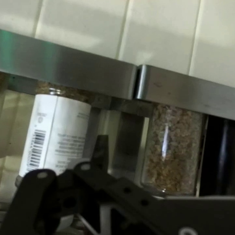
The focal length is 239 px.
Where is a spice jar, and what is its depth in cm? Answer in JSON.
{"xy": [172, 150], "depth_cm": 17.2}
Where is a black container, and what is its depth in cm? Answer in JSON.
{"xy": [220, 160], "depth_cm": 21.2}
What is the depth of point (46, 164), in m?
0.155
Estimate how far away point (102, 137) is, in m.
0.149
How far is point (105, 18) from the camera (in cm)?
24.6
